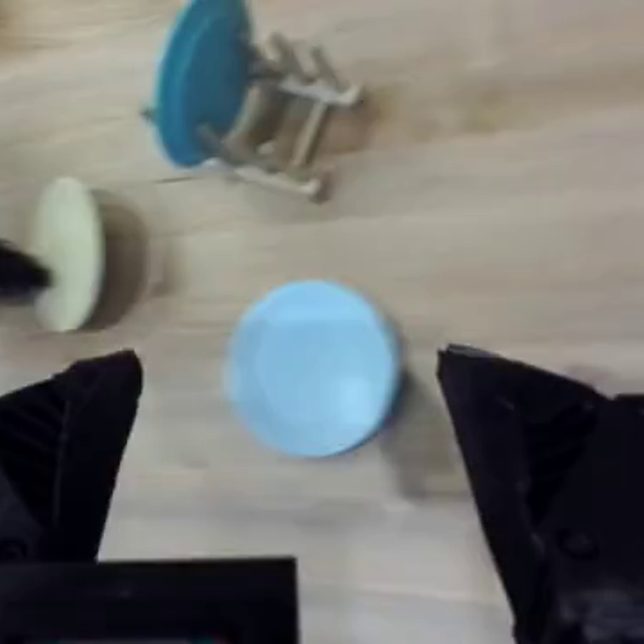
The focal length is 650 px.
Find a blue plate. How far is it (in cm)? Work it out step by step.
Pixel: (315, 351)
Edges: (313, 281), (313, 455)
Span in the image = 455 − 281 = 174 px
True span ≈ 11.2 cm
Distance from the camera = focal length × true span ÷ span in the image = 650 × 11.2 ÷ 174 = 41.8 cm
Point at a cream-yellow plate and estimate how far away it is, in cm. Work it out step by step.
Pixel: (68, 242)
Edges: (67, 177), (67, 331)
Span in the image = 331 − 177 = 154 px
True span ≈ 11.5 cm
Distance from the camera = focal length × true span ÷ span in the image = 650 × 11.5 ÷ 154 = 48.5 cm
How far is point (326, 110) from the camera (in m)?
0.45
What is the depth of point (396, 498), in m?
0.40
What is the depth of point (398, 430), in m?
0.40
